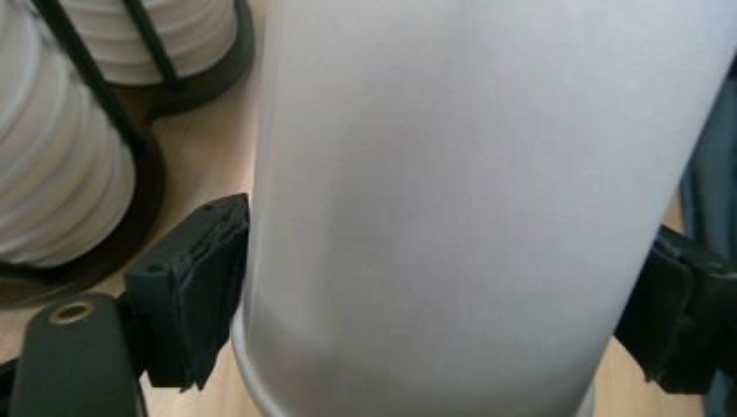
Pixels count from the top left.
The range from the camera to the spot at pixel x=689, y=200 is 9.7in.
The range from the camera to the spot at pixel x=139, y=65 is 6.8in.
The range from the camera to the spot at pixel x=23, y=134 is 4.1in.
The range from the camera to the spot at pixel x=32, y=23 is 4.2in.
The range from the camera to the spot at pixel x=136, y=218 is 6.5in.
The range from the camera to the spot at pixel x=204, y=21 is 6.8in.
